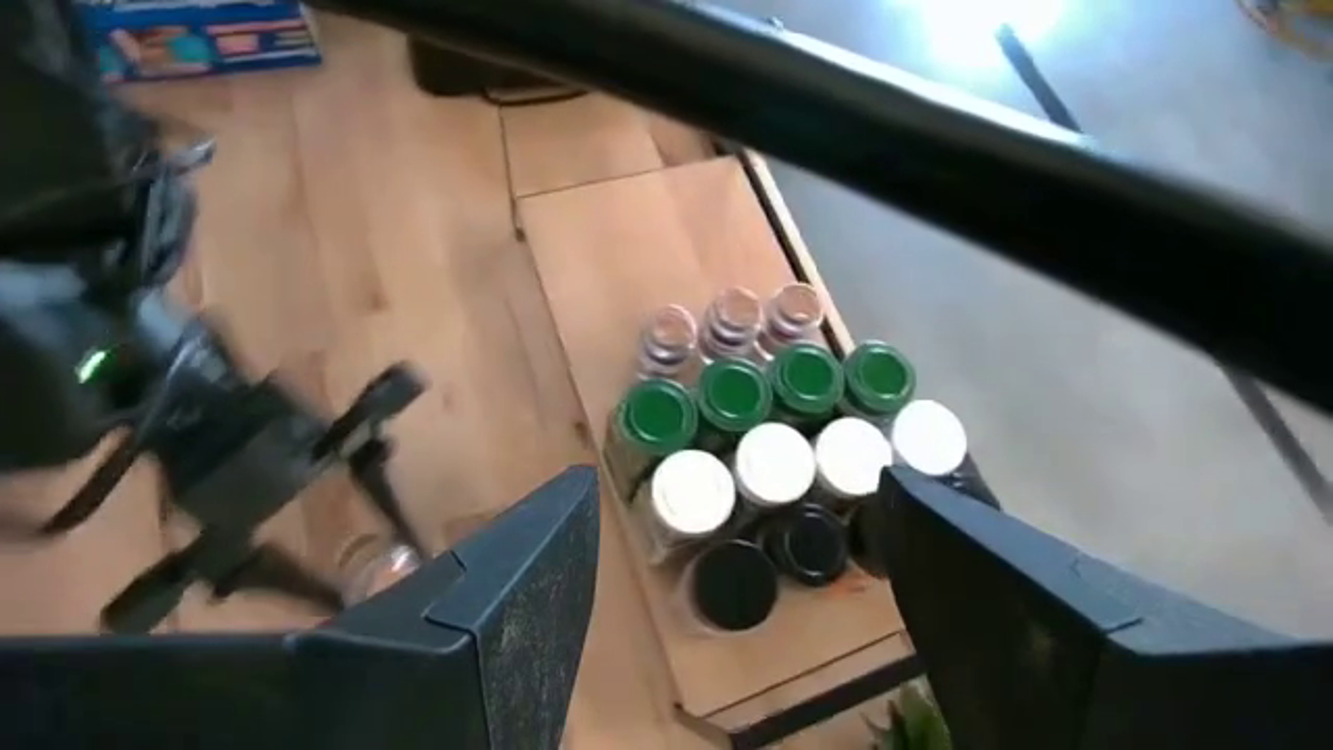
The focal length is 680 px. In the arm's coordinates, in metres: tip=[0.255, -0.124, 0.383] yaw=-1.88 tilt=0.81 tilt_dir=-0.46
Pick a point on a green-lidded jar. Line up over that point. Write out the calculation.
Green-lidded jar: pixel (734, 384)
Going straight down, the gripper lands at: (605, 645)
Error right in the picture ≈ 0.058 m
Error up in the picture ≈ 0.130 m
Picture right, in the arm's axes = (cos(yaw), sin(yaw)) = (cos(-1.88), sin(-1.88)) = (-0.304, -0.953)
Picture up, in the arm's axes = (-sin(yaw), cos(yaw)) = (0.953, -0.304)
Move = error right * picture right + error up * picture up = 0.058 * (-0.304, -0.953) + 0.130 * (0.953, -0.304) = (0.106, -0.095) m
Goal = tip + move = (0.255, -0.124) + (0.106, -0.095) = (0.361, -0.219) m
Length of the move = sqrt(0.106^2 + (-0.095)^2) = 0.142 m
Lined up to begin with (within 0.02 m)? 0.142 >= 0.02, so no
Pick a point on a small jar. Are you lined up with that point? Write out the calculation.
Small jar: pixel (688, 496)
Going straight down, the gripper lands at: (605, 645)
Error right in the picture ≈ 0.032 m
Error up in the picture ≈ 0.064 m
Picture right, in the arm's axes = (cos(yaw), sin(yaw)) = (cos(-1.88), sin(-1.88)) = (-0.304, -0.953)
Picture up, in the arm's axes = (-sin(yaw), cos(yaw)) = (0.953, -0.304)
Move = error right * picture right + error up * picture up = 0.032 * (-0.304, -0.953) + 0.064 * (0.953, -0.304) = (0.051, -0.050) m
Goal = tip + move = (0.255, -0.124) + (0.051, -0.050) = (0.306, -0.174) m
Length of the move = sqrt(0.051^2 + (-0.050)^2) = 0.071 m
Lined up (within 0.02 m)? 0.071 >= 0.02, so no
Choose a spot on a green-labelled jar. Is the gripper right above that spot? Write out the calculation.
Green-labelled jar: pixel (877, 367)
Going straight down, the gripper lands at: (605, 645)
Error right in the picture ≈ 0.147 m
Error up in the picture ≈ 0.148 m
Picture right, in the arm's axes = (cos(yaw), sin(yaw)) = (cos(-1.88), sin(-1.88)) = (-0.304, -0.953)
Picture up, in the arm's axes = (-sin(yaw), cos(yaw)) = (0.953, -0.304)
Move = error right * picture right + error up * picture up = 0.147 * (-0.304, -0.953) + 0.148 * (0.953, -0.304) = (0.096, -0.185) m
Goal = tip + move = (0.255, -0.124) + (0.096, -0.185) = (0.351, -0.309) m
Length of the move = sqrt(0.096^2 + (-0.185)^2) = 0.208 m
Lined up (within 0.02 m)? 0.208 >= 0.02, so no
